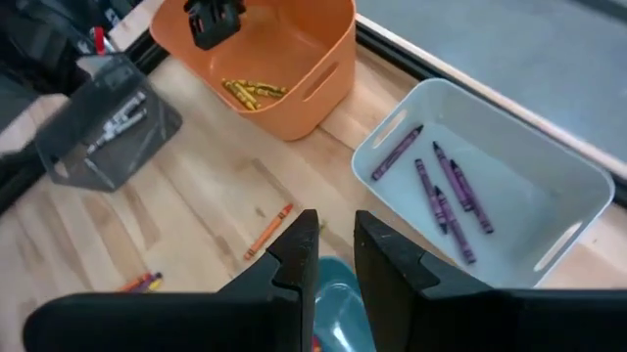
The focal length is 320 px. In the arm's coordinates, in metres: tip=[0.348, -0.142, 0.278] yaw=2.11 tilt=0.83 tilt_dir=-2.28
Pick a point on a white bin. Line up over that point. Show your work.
White bin: at (543, 190)
Where the gripper would land: (403, 285)
Error right in the picture: about 0.155 m
Error up in the picture: about 0.091 m
Picture right, in the arm's axes = (cos(yaw), sin(yaw)) = (cos(2.11), sin(2.11)) = (-0.513, 0.858)
Picture up, in the arm's axes = (-sin(yaw), cos(yaw)) = (-0.858, -0.513)
Move = error right * picture right + error up * picture up = 0.155 * (-0.513, 0.858) + 0.091 * (-0.858, -0.513) = (-0.158, 0.086) m
New position = tip + move = (0.348, -0.142) + (-0.158, 0.086) = (0.190, -0.056) m
Distance to move = sqrt((-0.158)^2 + 0.086^2) = 0.180 m
Lined up already (within 0.02 m)? 0.180 >= 0.02, so no
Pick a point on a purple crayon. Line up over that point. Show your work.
Purple crayon: at (412, 136)
Where the gripper would land: (403, 285)
Error right in the picture: about 0.032 m
Error up in the picture: about 0.173 m
Picture right, in the arm's axes = (cos(yaw), sin(yaw)) = (cos(2.11), sin(2.11)) = (-0.513, 0.858)
Picture up, in the arm's axes = (-sin(yaw), cos(yaw)) = (-0.858, -0.513)
Move = error right * picture right + error up * picture up = 0.032 * (-0.513, 0.858) + 0.173 * (-0.858, -0.513) = (-0.165, -0.061) m
New position = tip + move = (0.348, -0.142) + (-0.165, -0.061) = (0.183, -0.203) m
Distance to move = sqrt((-0.165)^2 + (-0.061)^2) = 0.176 m
Lined up already (within 0.02 m)? 0.176 >= 0.02, so no
